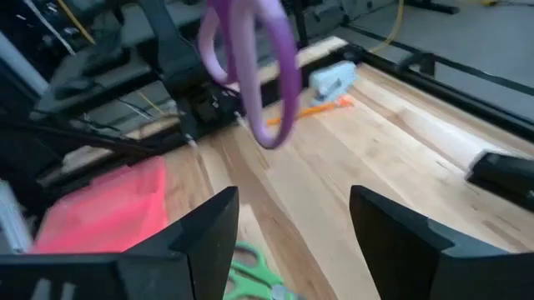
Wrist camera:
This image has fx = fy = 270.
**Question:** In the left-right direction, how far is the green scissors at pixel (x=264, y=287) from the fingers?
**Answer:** left by 1.9 cm

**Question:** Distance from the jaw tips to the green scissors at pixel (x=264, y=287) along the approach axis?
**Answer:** 13.3 cm

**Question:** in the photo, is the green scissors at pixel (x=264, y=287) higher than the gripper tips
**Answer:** no

